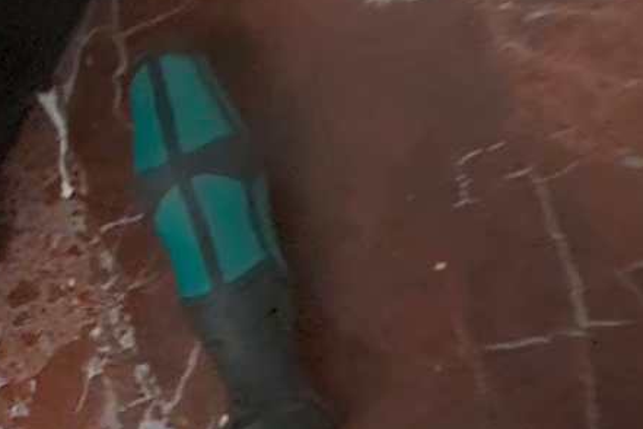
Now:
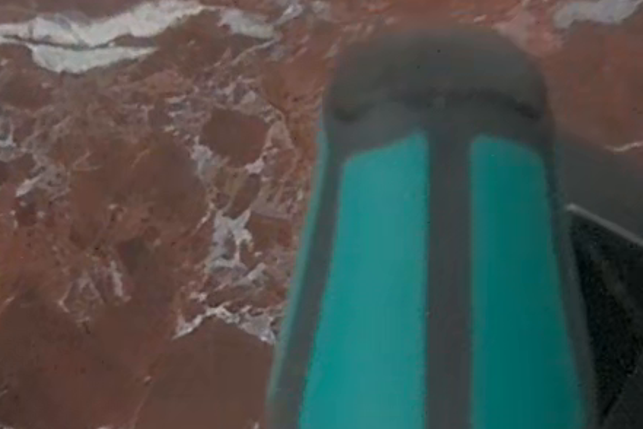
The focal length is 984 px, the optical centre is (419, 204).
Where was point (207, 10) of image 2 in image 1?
out of view
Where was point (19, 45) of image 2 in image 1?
out of view
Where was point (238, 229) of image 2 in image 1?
out of view
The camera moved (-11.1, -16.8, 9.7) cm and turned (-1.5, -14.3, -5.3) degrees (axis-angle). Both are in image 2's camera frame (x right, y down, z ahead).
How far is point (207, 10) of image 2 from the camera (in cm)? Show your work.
Match in image 1: out of view, so can't triangulate
Estimated depth ≈ 27.3 cm
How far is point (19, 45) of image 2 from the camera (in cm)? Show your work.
Match in image 1: out of view, so can't triangulate
Estimated depth ≈ 29.6 cm
